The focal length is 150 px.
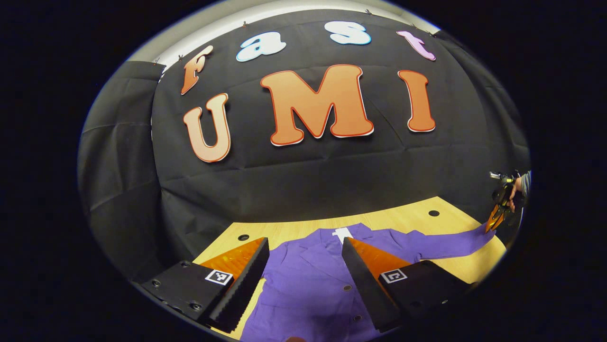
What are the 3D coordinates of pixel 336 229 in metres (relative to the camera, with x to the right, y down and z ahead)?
(0.157, 0.269, 0.618)

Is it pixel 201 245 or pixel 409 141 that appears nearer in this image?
pixel 409 141

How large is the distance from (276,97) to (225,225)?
85.8 centimetres

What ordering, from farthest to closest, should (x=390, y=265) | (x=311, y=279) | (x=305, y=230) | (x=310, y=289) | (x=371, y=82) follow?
(x=305, y=230) → (x=371, y=82) → (x=311, y=279) → (x=310, y=289) → (x=390, y=265)

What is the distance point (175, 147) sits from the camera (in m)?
0.64

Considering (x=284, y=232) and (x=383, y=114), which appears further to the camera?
(x=284, y=232)

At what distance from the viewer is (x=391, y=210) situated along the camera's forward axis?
66.7 cm

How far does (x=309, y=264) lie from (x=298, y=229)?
0.874 feet

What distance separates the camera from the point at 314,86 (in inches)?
18.41

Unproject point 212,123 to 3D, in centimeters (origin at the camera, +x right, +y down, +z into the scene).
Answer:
(-40.8, -27.1, 57.8)

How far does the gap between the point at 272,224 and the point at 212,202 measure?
0.38m

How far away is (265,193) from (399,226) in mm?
634

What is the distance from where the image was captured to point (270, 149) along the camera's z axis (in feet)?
1.94

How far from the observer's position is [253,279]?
0.290ft

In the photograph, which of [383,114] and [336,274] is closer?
[336,274]

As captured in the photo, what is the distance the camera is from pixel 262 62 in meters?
0.46

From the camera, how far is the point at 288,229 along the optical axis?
70.7 centimetres

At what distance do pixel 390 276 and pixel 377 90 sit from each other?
619mm

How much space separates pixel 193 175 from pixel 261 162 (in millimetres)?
431

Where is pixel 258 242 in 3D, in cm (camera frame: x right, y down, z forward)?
(-4.3, 7.7, 13.4)

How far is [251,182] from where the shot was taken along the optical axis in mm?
673

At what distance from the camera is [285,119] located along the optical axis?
528mm

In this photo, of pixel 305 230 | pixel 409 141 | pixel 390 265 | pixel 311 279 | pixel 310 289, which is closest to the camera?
pixel 390 265
